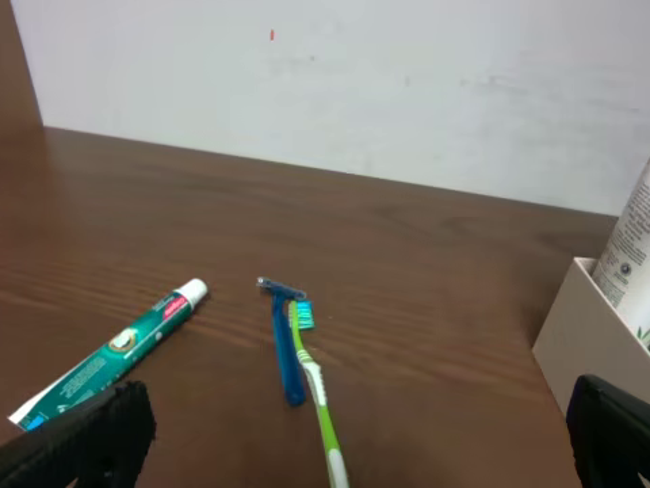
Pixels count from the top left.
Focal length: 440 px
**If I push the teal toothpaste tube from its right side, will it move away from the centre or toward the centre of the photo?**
away from the centre

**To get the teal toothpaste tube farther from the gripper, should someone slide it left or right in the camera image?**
left

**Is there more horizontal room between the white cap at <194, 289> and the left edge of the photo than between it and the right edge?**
no

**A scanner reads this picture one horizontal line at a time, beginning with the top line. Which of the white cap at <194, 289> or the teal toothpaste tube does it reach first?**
the white cap

